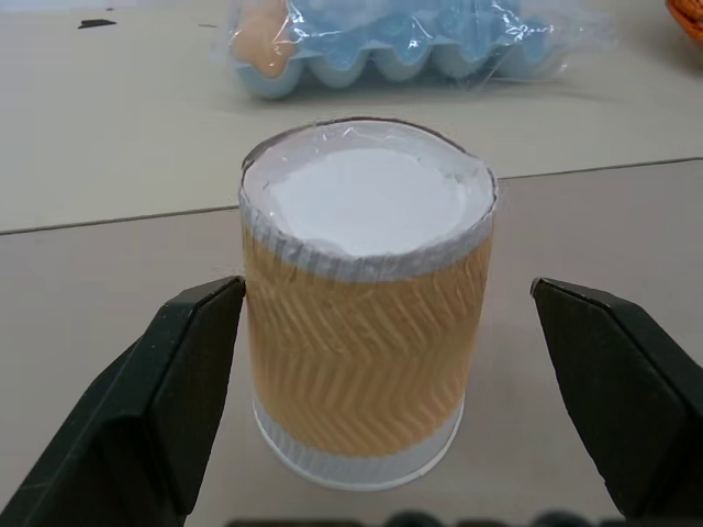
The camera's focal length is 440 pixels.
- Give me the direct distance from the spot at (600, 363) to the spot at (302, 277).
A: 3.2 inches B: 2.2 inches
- B
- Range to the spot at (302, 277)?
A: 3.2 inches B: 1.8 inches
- A
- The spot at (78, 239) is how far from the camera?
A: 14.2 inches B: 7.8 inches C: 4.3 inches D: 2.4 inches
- B
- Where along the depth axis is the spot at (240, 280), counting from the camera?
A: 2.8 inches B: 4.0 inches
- B
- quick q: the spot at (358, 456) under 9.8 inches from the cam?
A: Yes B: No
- A
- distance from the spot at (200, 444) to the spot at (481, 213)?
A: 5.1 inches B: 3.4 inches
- B
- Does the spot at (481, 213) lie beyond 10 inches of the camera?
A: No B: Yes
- A
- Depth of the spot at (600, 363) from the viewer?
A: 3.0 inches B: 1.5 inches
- A
